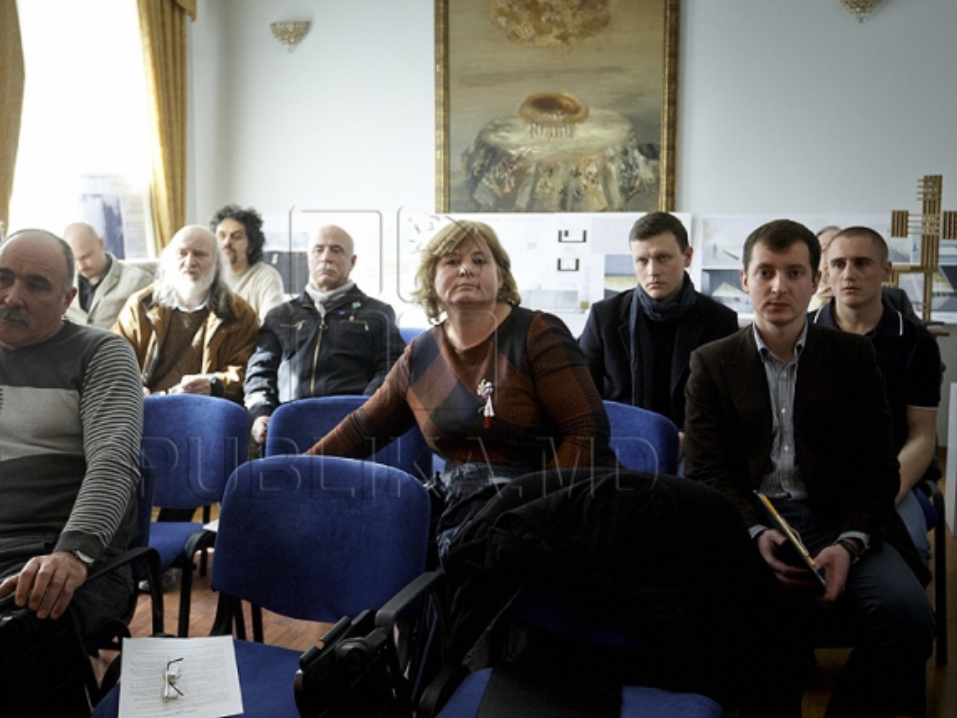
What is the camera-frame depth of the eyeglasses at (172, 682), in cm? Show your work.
Edges: (172, 658), (172, 700)
True size parallel to the image plane: about 8.0 cm
Apparent size = 700 - 658 = 42 px
Focal length: about 900 px
Depth = focal length * true size / apparent size = 900 * 8.0 / 42 = 171.4 cm
